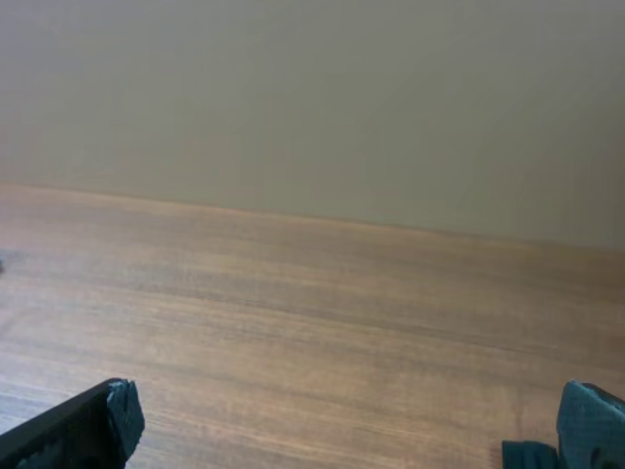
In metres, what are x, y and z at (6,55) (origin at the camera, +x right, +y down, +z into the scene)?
(-0.422, -0.248, 0.665)

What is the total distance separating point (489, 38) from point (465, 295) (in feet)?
0.940

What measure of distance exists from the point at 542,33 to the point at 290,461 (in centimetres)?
48.8

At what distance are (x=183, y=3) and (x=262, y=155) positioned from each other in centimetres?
20.5

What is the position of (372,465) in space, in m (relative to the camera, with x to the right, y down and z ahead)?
(0.039, 0.149, 0.292)

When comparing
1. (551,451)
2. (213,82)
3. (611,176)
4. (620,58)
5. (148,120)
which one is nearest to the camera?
(551,451)

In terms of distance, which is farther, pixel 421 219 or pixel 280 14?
pixel 421 219

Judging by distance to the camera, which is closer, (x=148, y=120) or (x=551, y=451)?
(x=551, y=451)

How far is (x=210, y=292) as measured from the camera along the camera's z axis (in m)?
0.478

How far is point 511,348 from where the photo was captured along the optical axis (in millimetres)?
392

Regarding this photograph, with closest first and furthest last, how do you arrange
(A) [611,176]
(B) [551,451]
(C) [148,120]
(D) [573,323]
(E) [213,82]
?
(B) [551,451] → (D) [573,323] → (A) [611,176] → (E) [213,82] → (C) [148,120]

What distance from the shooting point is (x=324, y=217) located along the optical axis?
64.7cm

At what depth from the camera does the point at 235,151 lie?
638mm

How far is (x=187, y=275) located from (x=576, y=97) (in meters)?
0.480

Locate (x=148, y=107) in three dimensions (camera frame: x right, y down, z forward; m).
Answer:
(-0.222, -0.173, 0.643)

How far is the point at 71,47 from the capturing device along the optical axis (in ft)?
2.077

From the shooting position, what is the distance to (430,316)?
438 mm

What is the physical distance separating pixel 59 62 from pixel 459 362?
25.17 inches

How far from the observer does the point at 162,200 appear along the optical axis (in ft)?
2.316

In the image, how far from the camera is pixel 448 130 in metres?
0.550

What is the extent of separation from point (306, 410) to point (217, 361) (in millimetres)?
92

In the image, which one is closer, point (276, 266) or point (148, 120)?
point (276, 266)

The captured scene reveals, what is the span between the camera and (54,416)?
0.250 feet
